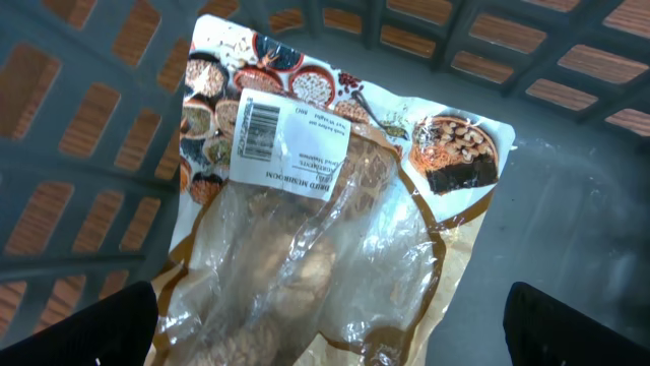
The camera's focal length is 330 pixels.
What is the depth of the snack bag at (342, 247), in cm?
14.9
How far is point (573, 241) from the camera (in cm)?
15.4
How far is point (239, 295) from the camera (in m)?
0.14
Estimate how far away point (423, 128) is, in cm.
14.9
